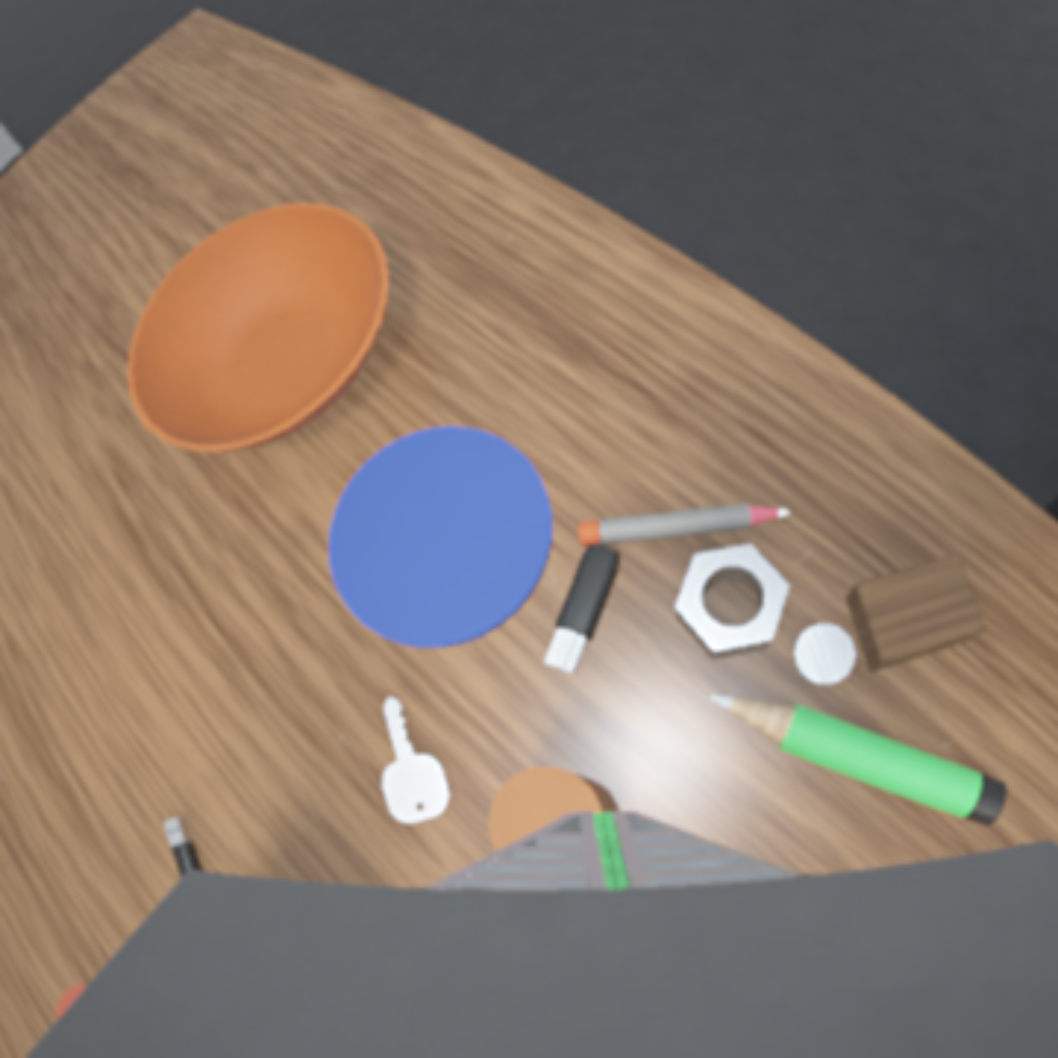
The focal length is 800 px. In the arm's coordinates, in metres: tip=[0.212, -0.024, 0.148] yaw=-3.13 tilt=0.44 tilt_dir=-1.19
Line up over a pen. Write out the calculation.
Pen: at (674, 524)
Going straight down, the gripper lands at: (648, 816)
Gap right in the picture ~ 0.015 m
Gap up in the picture ~ 0.116 m
Picture right, in the arm's axes = (cos(yaw), sin(yaw)) = (cos(-3.13), sin(-3.13)) = (-1.000, -0.012)
Picture up, in the arm's axes = (-sin(yaw), cos(yaw)) = (0.012, -1.000)
Move = gap right * picture right + gap up * picture up = 0.015 * (-1.000, -0.012) + 0.116 * (0.012, -1.000) = (-0.014, -0.116) m
Target = tip + move = (0.212, -0.024) + (-0.014, -0.116) = (0.198, -0.140) m
Distance to move = sqrt((-0.014)**2 + (-0.116)**2) = 0.117 m
Already lined up (within 0.02 m)? 0.117 >= 0.02, so no
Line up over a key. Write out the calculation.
Key: at (412, 777)
Going straight down, the gripper lands at: (648, 816)
Gap right in the picture ~ -0.094 m
Gap up in the picture ~ 0.017 m
Picture right, in the arm's axes = (cos(yaw), sin(yaw)) = (cos(-3.13), sin(-3.13)) = (-1.000, -0.012)
Picture up, in the arm's axes = (-sin(yaw), cos(yaw)) = (0.012, -1.000)
Move = gap right * picture right + gap up * picture up = -0.094 * (-1.000, -0.012) + 0.017 * (0.012, -1.000) = (0.094, -0.016) m
Target = tip + move = (0.212, -0.024) + (0.094, -0.016) = (0.306, -0.040) m
Distance to move = sqrt(0.094**2 + (-0.016)**2) = 0.095 m
Already lined up (within 0.02 m)? 0.095 >= 0.02, so no
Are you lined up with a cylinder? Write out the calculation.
Cylinder: at (542, 800)
Going straight down, the gripper lands at: (648, 816)
Gap right in the picture ~ -0.029 m
Gap up in the picture ~ 0.006 m
Picture right, in the arm's axes = (cos(yaw), sin(yaw)) = (cos(-3.13), sin(-3.13)) = (-1.000, -0.012)
Picture up, in the arm's axes = (-sin(yaw), cos(yaw)) = (0.012, -1.000)
Move = gap right * picture right + gap up * picture up = -0.029 * (-1.000, -0.012) + 0.006 * (0.012, -1.000) = (0.029, -0.006) m
Target = tip + move = (0.212, -0.024) + (0.029, -0.006) = (0.241, -0.030) m
Distance to move = sqrt(0.029**2 + (-0.006)**2) = 0.030 m
Lined up (within 0.02 m)? 0.030 >= 0.02, so no
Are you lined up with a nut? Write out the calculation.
Nut: at (730, 571)
Going straight down, the gripper lands at: (648, 816)
Gap right in the picture ~ 0.036 m
Gap up in the picture ~ 0.095 m
Picture right, in the arm's axes = (cos(yaw), sin(yaw)) = (cos(-3.13), sin(-3.13)) = (-1.000, -0.012)
Picture up, in the arm's axes = (-sin(yaw), cos(yaw)) = (0.012, -1.000)
Move = gap right * picture right + gap up * picture up = 0.036 * (-1.000, -0.012) + 0.095 * (0.012, -1.000) = (-0.035, -0.095) m
Target = tip + move = (0.212, -0.024) + (-0.035, -0.095) = (0.177, -0.119) m
Distance to move = sqrt((-0.035)**2 + (-0.095)**2) = 0.101 m
Lined up (within 0.02 m)? 0.101 >= 0.02, so no
